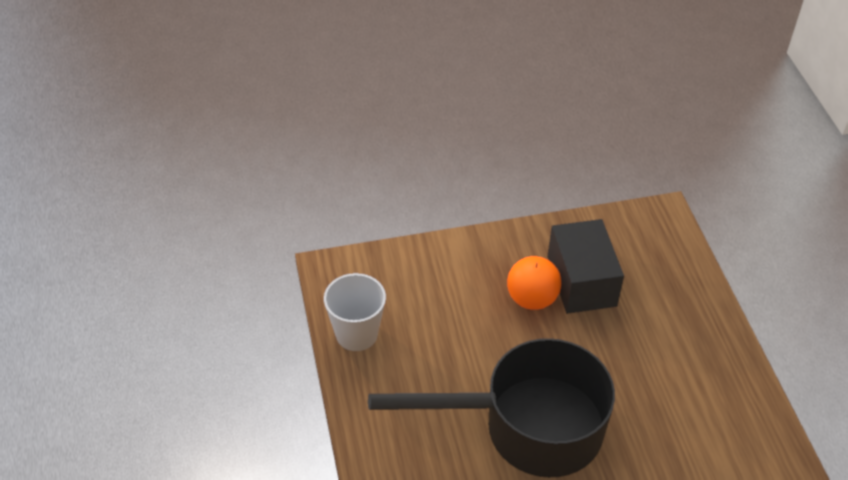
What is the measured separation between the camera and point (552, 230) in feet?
5.758

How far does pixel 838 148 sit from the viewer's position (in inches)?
114.82

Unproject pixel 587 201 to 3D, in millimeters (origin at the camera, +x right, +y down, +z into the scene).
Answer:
(404, -95, 2784)

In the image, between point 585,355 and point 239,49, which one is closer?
point 585,355

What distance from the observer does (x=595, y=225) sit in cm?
175.6

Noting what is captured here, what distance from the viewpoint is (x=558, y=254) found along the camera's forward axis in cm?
173.7

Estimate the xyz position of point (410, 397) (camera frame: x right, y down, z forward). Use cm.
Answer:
(-1.8, 20.9, 149.8)

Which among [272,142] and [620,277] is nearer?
[620,277]

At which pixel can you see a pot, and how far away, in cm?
(536, 404), 162.4 cm

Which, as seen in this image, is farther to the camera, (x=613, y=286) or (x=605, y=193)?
(x=605, y=193)

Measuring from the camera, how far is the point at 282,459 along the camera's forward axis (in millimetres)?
2300

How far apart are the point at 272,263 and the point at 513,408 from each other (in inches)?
45.14

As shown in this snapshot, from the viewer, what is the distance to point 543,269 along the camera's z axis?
1.699 meters

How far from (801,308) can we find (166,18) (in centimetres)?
190.8

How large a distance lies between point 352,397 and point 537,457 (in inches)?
11.41

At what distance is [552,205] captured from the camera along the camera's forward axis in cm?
277.3

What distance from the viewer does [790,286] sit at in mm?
2612

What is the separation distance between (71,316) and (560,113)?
1.342 meters
